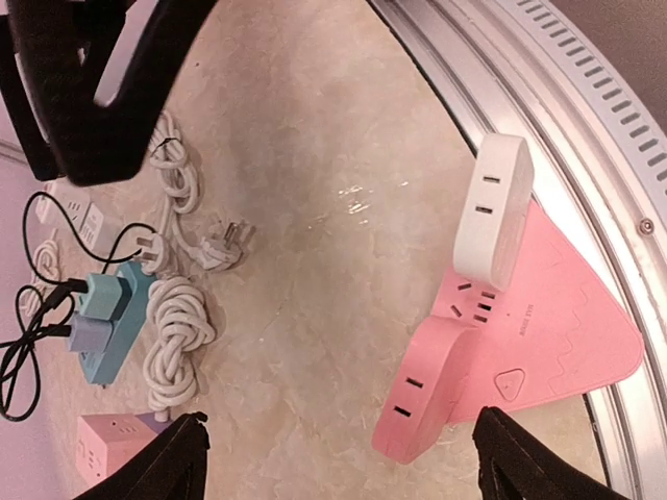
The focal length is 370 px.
[request] What's the depth of pixel <560, 33> in this frame?
1) 103 mm 2) 209 mm 3) 51 mm
[reply] 2)
[request] Based on this photo, what's the distance between pixel <248, 325> and pixel <94, 483>?
1) 113 mm 2) 638 mm 3) 359 mm 4) 202 mm
[reply] 4)
[request] How far back is pixel <601, 55> relative to pixel <620, 325>, as seen by the camera?
1) 18 mm 2) 33 mm 3) 61 mm 4) 10 mm
[reply] 3)
[request] What depth does the camera see pixel <81, 317> at?
1) 1074 mm 2) 2035 mm 3) 299 mm 4) 567 mm
[reply] 3)
[request] Identify whichever of pixel <94, 483> and pixel <642, 291> lies farther from the camera.
1) pixel <642, 291> 2) pixel <94, 483>
[reply] 2)
[request] Next, the distance between pixel <560, 33> and pixel <601, 55>.
1) 71 mm 2) 19 mm 3) 37 mm 4) 10 mm
[reply] 3)
[request] How distant is pixel <620, 325> from pixel <642, 291>?
1) 107 mm 2) 60 mm
[reply] 2)
